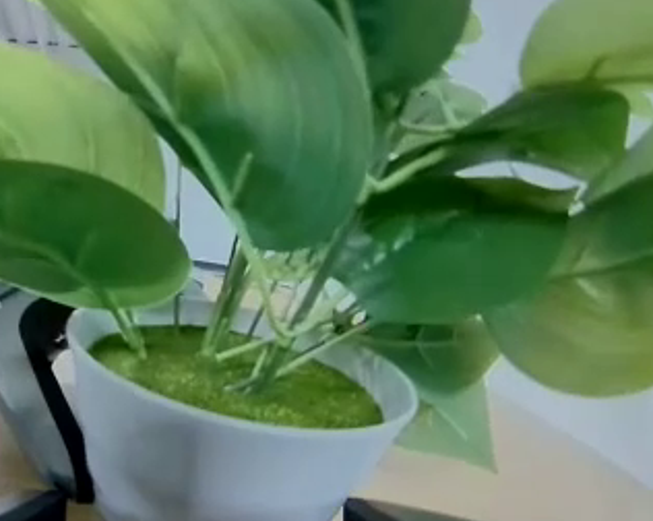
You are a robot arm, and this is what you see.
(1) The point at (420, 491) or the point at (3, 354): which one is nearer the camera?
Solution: The point at (3, 354).
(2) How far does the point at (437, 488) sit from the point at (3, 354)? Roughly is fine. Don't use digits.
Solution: Twenty-eight centimetres.
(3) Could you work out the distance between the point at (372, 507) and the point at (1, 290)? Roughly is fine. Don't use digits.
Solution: Fifteen centimetres.
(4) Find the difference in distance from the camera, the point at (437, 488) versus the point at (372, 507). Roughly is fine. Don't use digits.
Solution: Thirteen centimetres.
